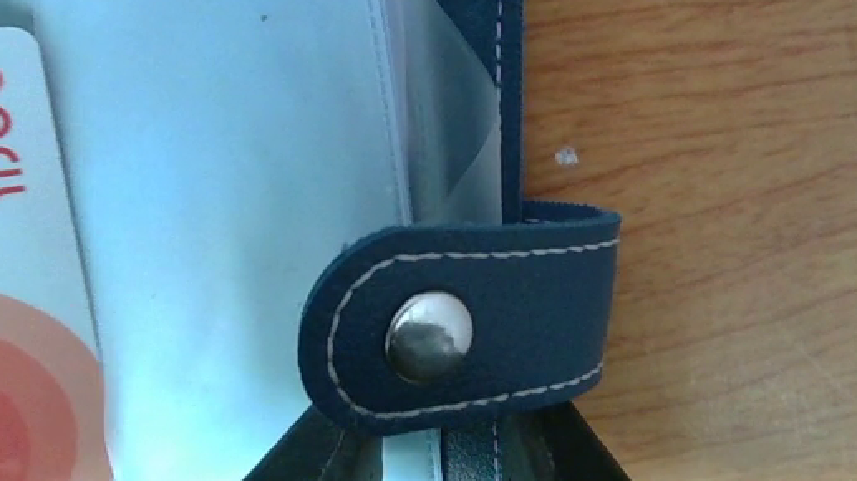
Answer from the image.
To point right at the wallet at (x=295, y=140), I need to shift two centimetres left and four centimetres up.
